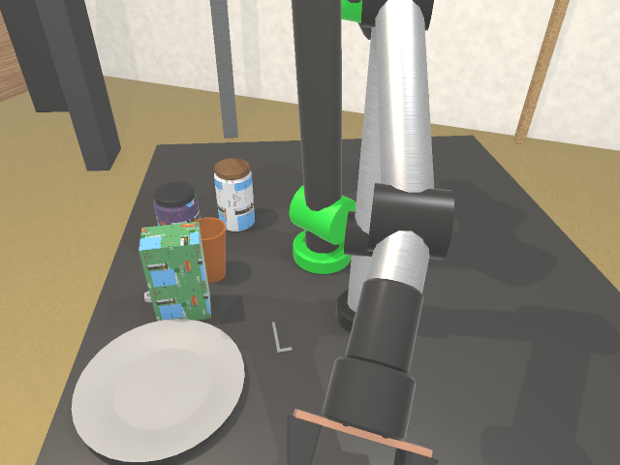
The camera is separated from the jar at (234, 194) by 0.946 m.
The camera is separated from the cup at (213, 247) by 0.818 m.
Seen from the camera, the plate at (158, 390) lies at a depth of 0.677 m.
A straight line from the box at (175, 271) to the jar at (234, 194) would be 0.269 m long.
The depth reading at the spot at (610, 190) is 2.496 m.
